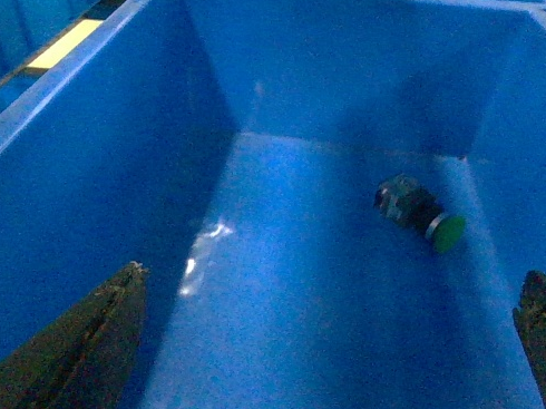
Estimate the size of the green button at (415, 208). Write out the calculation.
Actual size: about 8.3 cm
Endpoints: (380, 185), (460, 237)
Size in the image = sqrt((460 - 380)^2 + (237 - 185)^2) = 95 px
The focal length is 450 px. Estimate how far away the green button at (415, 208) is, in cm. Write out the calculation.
Depth = focal length * actual size / size in the image = 450 * 8.3 / 95 = 39.3 cm
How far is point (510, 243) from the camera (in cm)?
37.4
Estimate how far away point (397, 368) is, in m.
0.315
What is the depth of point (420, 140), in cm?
48.8
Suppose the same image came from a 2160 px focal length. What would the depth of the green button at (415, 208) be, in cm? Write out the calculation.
Depth = focal length * actual size / size in the image = 2160 * 8.3 / 95 = 188.7 cm
